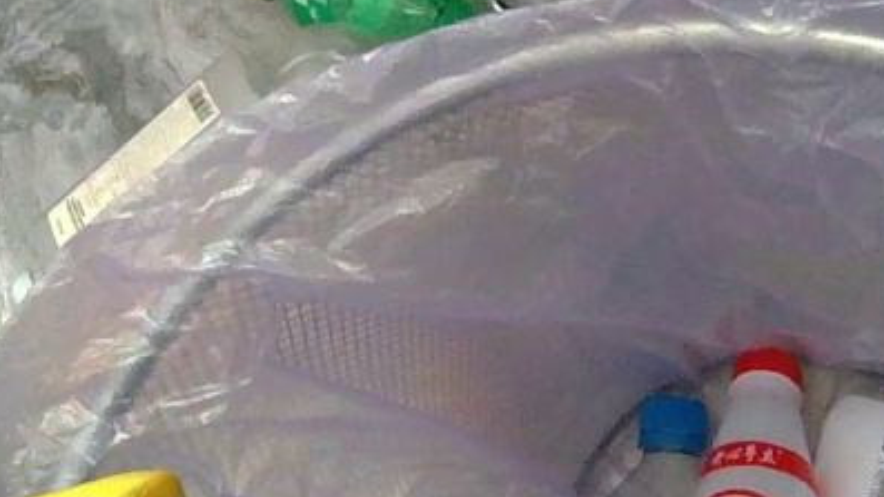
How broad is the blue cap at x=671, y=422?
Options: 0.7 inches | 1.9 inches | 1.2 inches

1.2 inches

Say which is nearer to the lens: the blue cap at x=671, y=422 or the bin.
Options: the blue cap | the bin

the bin

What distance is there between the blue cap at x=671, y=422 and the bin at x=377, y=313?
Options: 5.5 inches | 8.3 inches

8.3 inches

